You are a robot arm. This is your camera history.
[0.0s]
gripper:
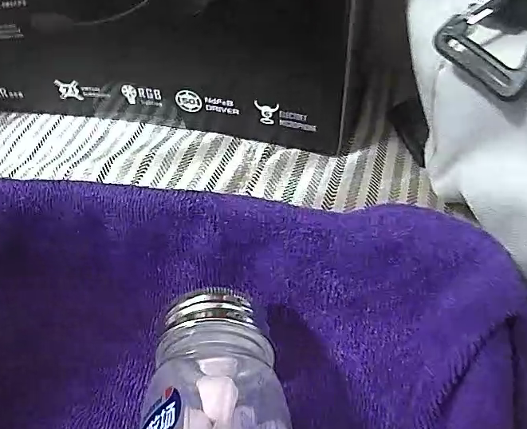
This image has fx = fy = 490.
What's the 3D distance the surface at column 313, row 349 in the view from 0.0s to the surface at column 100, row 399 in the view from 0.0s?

Around 6.6 centimetres

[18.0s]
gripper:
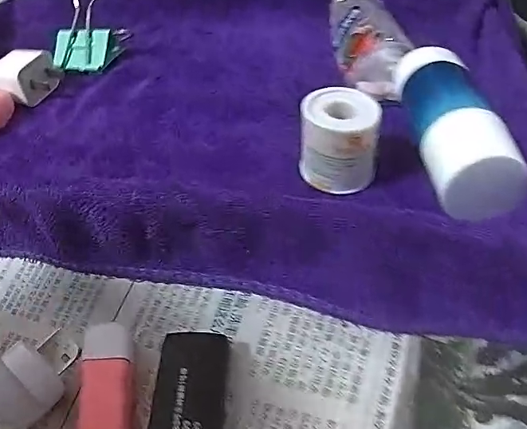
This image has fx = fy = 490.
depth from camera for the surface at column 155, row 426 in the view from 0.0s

Around 9.8 centimetres

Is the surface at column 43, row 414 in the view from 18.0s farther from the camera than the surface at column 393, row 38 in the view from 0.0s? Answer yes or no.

No

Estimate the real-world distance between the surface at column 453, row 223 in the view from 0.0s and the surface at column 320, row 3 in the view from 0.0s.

Around 8.5 centimetres

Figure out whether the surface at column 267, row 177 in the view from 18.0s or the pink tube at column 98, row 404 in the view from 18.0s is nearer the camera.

The pink tube at column 98, row 404 in the view from 18.0s

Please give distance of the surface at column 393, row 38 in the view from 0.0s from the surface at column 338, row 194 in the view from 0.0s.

Around 7.9 centimetres

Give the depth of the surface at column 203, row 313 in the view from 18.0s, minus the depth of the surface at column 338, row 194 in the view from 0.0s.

-3.2 centimetres

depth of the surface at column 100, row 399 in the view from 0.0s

Around 13.2 centimetres

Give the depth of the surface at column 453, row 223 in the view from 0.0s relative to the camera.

Around 13.1 centimetres

